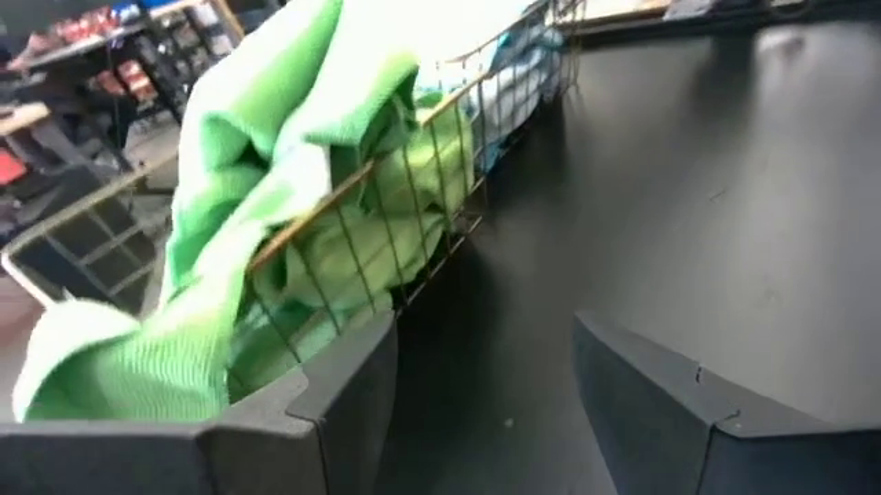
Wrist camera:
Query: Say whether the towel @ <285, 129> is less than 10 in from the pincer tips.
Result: yes
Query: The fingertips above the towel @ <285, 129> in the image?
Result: no
